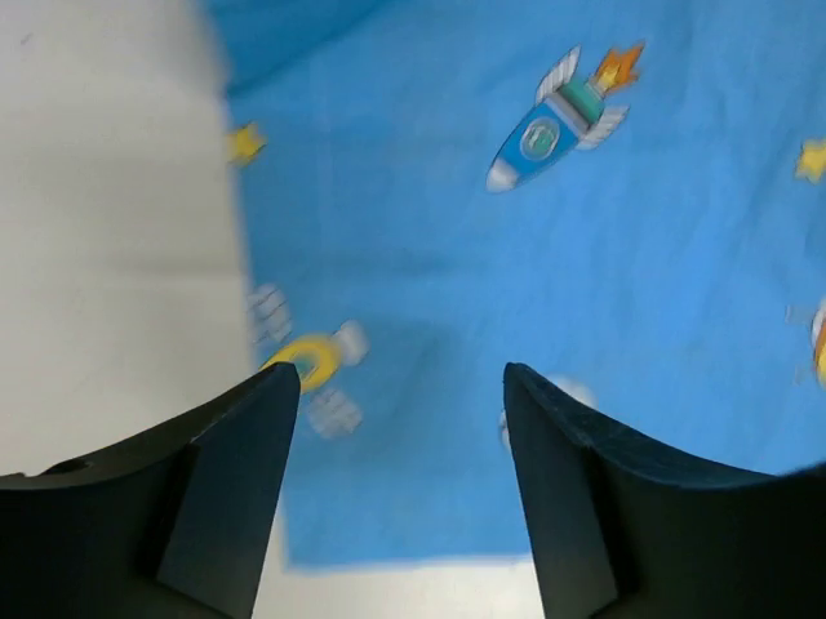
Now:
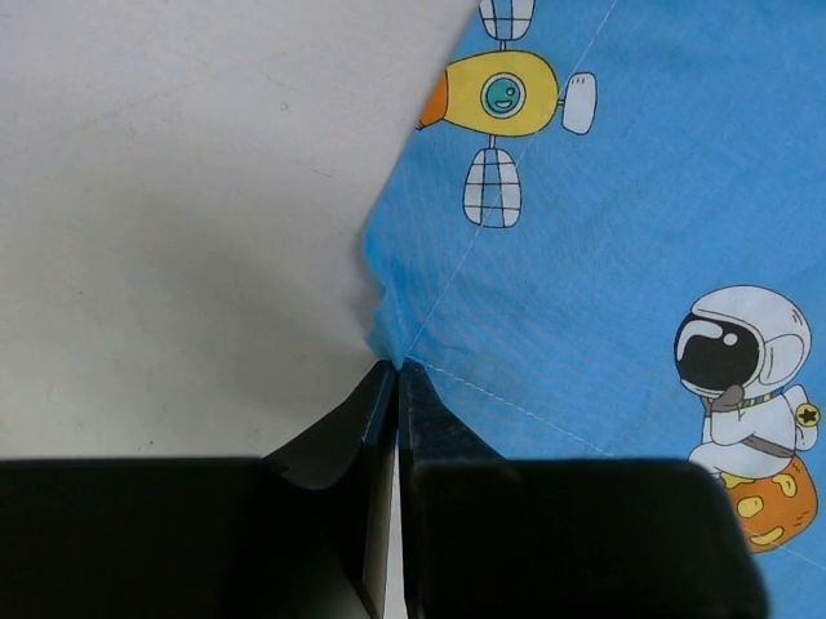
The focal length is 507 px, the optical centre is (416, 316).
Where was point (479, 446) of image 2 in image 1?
on the gripper
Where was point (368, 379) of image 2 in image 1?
on the gripper
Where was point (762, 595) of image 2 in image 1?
on the gripper
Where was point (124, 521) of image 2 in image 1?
on the gripper
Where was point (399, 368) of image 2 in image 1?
on the gripper
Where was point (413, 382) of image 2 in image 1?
on the gripper
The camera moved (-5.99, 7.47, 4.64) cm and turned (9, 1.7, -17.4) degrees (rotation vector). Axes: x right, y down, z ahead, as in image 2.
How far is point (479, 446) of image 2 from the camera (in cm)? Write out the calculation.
Same point in image 1: it moves with the camera, so can't triangulate
Depth ~ 8.5 cm
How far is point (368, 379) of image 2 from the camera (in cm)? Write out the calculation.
Same point in image 1: it moves with the camera, so can't triangulate
Depth ~ 12.6 cm
